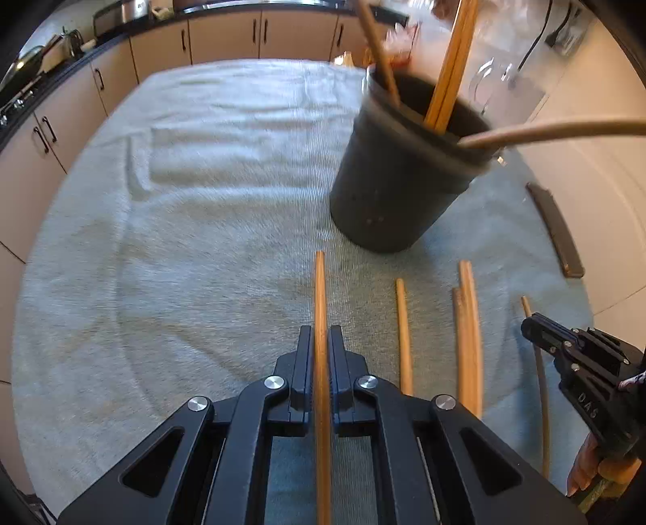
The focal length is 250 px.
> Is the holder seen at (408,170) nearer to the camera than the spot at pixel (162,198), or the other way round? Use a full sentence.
Between the holder seen at (408,170) and the spot at pixel (162,198), the nearer to the camera turns out to be the holder seen at (408,170).
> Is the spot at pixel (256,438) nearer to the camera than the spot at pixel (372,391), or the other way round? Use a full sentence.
Between the spot at pixel (256,438) and the spot at pixel (372,391), the nearer to the camera turns out to be the spot at pixel (256,438).
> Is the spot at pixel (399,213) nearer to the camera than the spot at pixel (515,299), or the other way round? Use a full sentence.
Between the spot at pixel (399,213) and the spot at pixel (515,299), the nearer to the camera turns out to be the spot at pixel (399,213).
